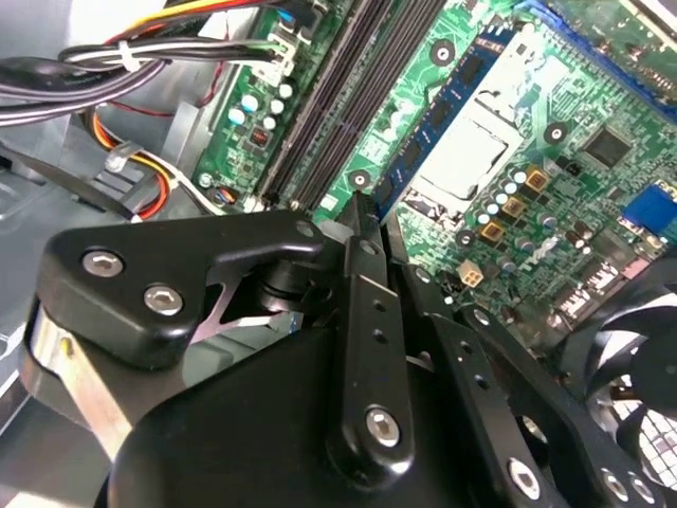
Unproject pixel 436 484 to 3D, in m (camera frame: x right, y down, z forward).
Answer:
(0.016, 0.038, 0.067)

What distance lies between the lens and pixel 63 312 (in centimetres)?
7.0

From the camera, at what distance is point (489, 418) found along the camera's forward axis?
0.075 metres

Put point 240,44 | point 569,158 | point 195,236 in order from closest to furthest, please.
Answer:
point 195,236 < point 240,44 < point 569,158

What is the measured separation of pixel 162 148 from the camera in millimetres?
237

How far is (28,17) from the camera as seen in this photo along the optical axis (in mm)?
206

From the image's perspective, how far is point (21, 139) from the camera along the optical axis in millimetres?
158

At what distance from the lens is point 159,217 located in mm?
253

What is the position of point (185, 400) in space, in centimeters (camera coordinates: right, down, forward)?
(-2.3, 2.3, 6.3)

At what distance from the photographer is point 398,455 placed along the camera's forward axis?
6.2cm

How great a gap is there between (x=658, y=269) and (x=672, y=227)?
0.031 meters

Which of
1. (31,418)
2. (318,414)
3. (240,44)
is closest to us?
(318,414)

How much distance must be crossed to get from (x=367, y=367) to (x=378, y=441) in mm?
15

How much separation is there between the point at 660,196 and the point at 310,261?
0.222 m

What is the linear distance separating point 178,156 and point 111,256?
167 millimetres

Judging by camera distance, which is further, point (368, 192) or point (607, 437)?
point (368, 192)

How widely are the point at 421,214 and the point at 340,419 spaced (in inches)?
7.49

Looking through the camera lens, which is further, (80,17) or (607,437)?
(80,17)

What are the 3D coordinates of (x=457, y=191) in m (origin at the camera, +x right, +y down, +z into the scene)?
(0.066, -0.032, 0.228)

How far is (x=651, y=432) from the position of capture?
17.7 cm

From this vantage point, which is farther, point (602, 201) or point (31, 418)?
point (602, 201)

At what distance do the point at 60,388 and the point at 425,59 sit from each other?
0.192m

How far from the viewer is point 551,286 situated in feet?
0.886
